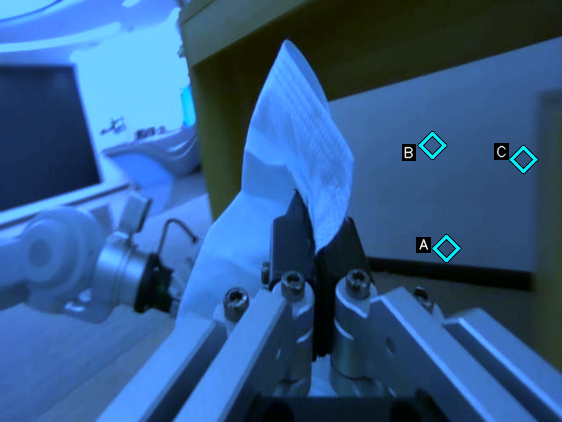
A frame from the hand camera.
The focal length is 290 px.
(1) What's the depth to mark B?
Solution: 97.7 cm.
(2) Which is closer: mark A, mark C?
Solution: Mark C.
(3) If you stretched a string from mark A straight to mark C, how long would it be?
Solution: 31.2 cm.
